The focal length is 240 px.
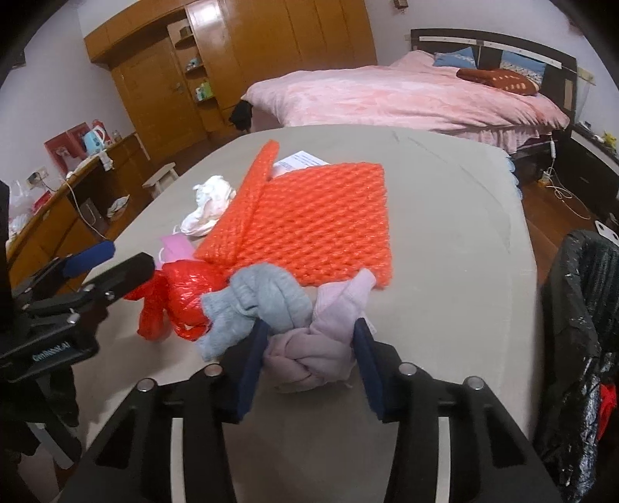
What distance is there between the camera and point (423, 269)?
0.510 feet

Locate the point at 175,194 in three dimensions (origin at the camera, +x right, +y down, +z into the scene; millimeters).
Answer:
(-241, -124, 362)

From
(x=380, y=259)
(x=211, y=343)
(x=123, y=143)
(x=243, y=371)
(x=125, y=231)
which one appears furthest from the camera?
(x=123, y=143)

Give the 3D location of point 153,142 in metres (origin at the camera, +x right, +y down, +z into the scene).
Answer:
(-2.337, -1.816, 2.623)

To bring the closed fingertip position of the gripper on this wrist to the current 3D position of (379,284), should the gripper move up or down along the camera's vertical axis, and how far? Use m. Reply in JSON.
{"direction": "up", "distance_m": 0.023}

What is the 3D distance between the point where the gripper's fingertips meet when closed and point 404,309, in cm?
6.0

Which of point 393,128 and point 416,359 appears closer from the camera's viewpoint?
point 416,359

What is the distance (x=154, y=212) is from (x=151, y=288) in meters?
0.274

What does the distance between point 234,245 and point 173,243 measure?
0.078 m

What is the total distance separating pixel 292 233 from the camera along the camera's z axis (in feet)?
0.560

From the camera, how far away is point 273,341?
0.363ft

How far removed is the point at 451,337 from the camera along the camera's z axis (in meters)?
0.119

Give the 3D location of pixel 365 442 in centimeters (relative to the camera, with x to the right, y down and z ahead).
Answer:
(2.8, 9.0, 9.3)

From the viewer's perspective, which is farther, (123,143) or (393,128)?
(123,143)

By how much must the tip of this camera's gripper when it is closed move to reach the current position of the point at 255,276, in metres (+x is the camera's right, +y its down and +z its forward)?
(-0.032, -0.029, 0.002)

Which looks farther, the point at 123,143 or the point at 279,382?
the point at 123,143

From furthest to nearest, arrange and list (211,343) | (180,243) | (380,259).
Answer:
(180,243) → (380,259) → (211,343)

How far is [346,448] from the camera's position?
9.3cm

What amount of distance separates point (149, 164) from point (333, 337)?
2452mm

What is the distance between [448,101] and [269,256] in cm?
79.4

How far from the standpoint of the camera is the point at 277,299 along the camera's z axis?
0.393ft

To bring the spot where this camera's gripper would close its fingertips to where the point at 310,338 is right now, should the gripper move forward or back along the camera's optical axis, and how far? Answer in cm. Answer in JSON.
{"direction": "back", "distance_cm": 2.1}

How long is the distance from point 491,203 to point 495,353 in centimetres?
15.9

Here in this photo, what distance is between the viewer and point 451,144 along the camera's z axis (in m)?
0.282

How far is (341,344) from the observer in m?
0.108

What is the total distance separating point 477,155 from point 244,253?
0.334 metres

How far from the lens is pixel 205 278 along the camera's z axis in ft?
0.497
